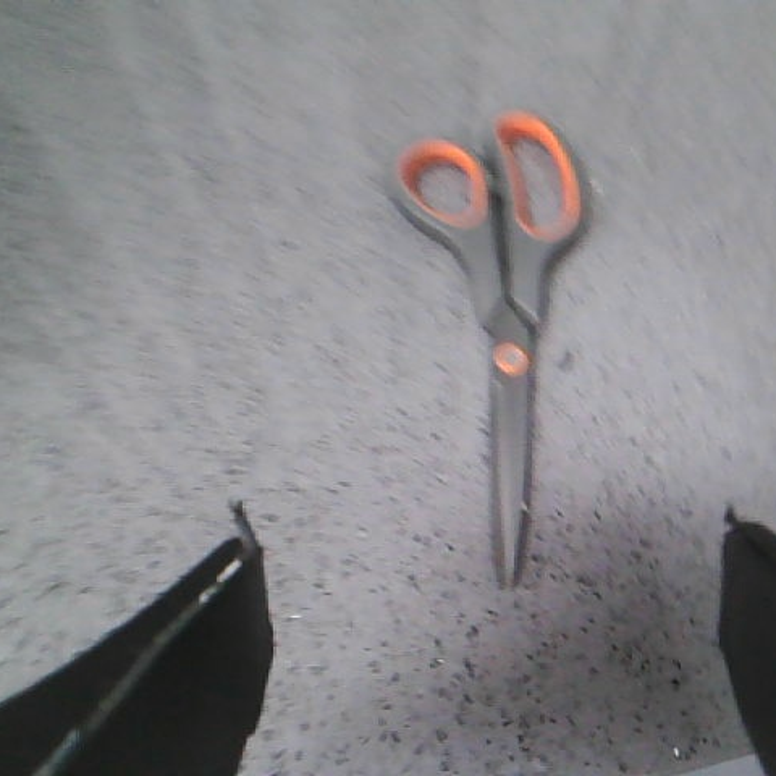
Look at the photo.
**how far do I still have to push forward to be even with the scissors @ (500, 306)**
Approx. 19.0 cm

